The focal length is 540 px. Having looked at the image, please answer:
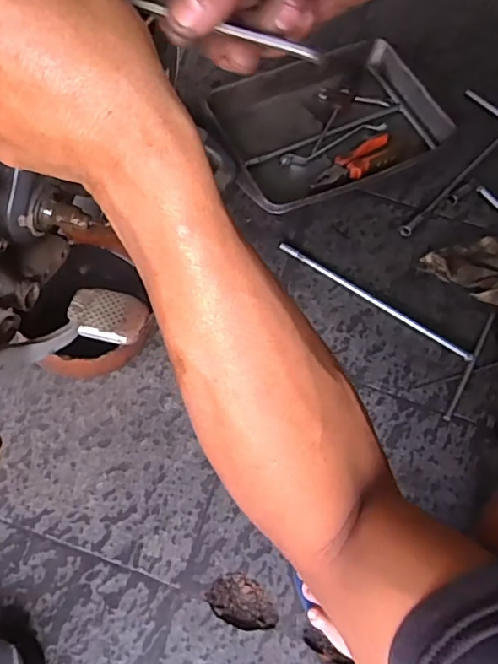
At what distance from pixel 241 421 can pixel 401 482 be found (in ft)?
1.52

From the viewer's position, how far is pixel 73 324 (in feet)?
1.21

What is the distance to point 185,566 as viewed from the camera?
599mm

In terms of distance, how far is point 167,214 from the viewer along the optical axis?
0.751ft

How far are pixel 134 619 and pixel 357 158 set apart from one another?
665 mm

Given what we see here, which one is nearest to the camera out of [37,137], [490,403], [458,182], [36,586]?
[37,137]

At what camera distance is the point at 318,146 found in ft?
2.69

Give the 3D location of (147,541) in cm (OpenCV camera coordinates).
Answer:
(-11.5, 23.3, 60.1)

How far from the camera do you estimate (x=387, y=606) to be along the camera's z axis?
9.43 inches

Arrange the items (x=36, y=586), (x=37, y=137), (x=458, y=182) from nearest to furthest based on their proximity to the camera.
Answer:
1. (x=37, y=137)
2. (x=36, y=586)
3. (x=458, y=182)

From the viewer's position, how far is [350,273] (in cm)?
75.8

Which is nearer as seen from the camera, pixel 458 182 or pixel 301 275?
pixel 301 275

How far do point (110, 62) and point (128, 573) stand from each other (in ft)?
1.75

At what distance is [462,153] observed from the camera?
33.51 inches

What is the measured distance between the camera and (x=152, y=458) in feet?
2.08

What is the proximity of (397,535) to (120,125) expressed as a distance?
0.22 m

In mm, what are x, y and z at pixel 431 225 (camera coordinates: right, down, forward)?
(261, -155, 796)

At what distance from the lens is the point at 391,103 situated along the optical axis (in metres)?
0.87

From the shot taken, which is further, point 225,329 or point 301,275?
point 301,275

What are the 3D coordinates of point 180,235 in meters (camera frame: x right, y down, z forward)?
(-0.030, -0.042, 0.231)

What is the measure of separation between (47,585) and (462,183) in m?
0.77

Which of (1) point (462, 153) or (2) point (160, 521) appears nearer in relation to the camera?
(2) point (160, 521)

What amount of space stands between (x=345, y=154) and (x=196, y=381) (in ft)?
2.07
